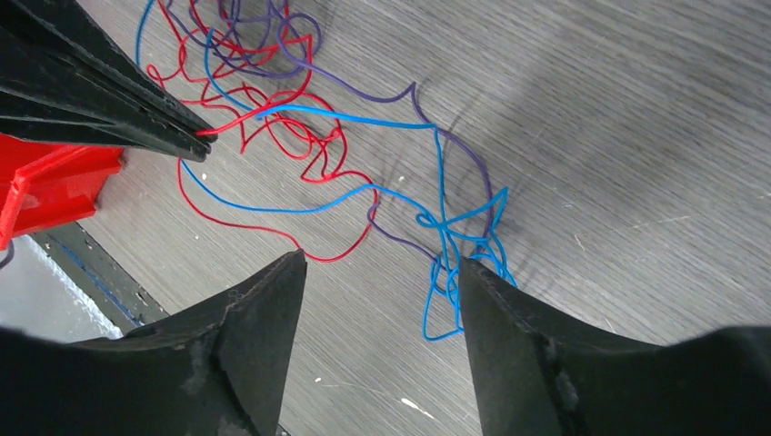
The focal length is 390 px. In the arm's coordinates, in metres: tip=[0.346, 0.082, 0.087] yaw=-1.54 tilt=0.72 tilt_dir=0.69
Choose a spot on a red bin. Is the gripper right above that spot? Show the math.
Red bin: at (55, 174)
Going straight down, the gripper lands at: (449, 209)
Offset right in the picture: about -0.309 m
Offset up in the picture: about -0.004 m
Picture right, in the arm's axes = (cos(yaw), sin(yaw)) = (cos(-1.54), sin(-1.54)) = (0.031, -1.000)
Picture up, in the arm's axes = (-sin(yaw), cos(yaw)) = (1.000, 0.031)
Move = offset right * picture right + offset up * picture up = -0.309 * (0.031, -1.000) + (-0.004) * (1.000, 0.031) = (-0.014, 0.309) m
New position = tip + move = (0.346, 0.082) + (-0.014, 0.309) = (0.332, 0.391) m
Length of the move = sqrt((-0.014)^2 + 0.309^2) = 0.309 m
Lined up (within 0.02 m)? 0.309 >= 0.02, so no
